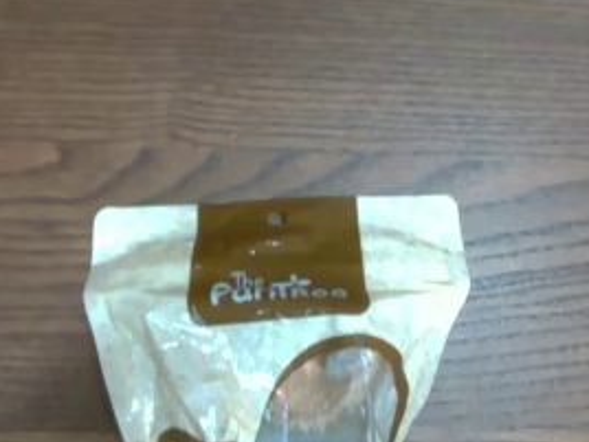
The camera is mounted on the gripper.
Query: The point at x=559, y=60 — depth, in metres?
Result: About 0.328 m from the camera.
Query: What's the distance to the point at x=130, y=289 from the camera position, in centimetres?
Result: That's 28.2 cm.
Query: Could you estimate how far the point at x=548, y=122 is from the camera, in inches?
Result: It's about 12.7 in away.
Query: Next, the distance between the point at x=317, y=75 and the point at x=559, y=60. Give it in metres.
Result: Roughly 0.113 m in a straight line.
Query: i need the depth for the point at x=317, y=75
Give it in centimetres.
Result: 32.6 cm from the camera.
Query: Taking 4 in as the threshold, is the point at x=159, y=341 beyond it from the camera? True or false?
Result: True
